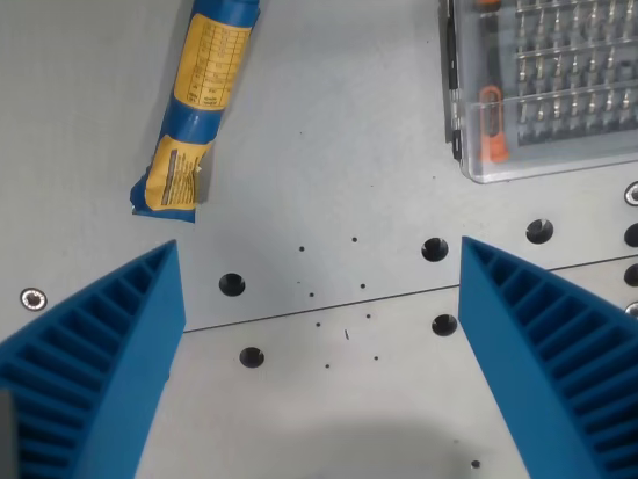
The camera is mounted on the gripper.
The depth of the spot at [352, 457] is fifty-six centimetres.
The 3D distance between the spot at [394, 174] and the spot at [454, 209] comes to five centimetres.
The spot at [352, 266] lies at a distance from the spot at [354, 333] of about five centimetres.
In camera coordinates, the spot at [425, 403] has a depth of fifty-three centimetres.
